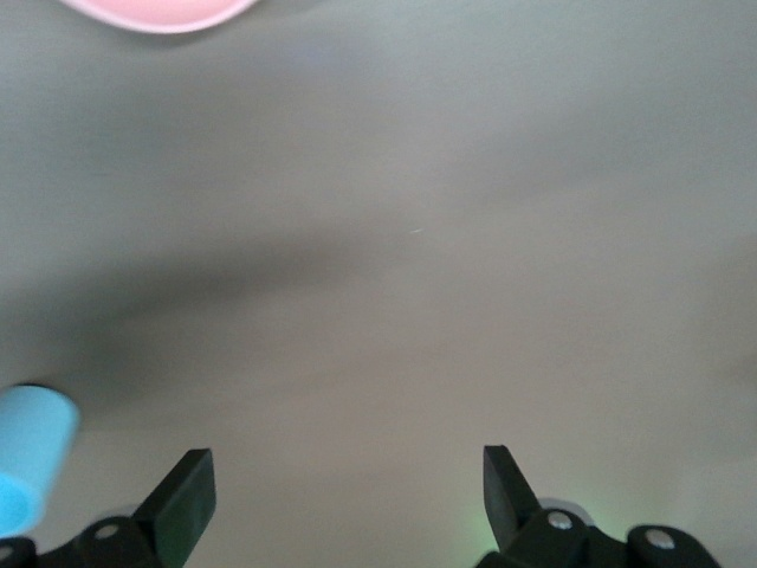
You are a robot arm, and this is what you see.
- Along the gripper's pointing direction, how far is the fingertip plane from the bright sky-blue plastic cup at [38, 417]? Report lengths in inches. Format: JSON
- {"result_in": 7}
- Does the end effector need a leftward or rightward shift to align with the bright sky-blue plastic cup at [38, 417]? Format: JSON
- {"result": "left"}
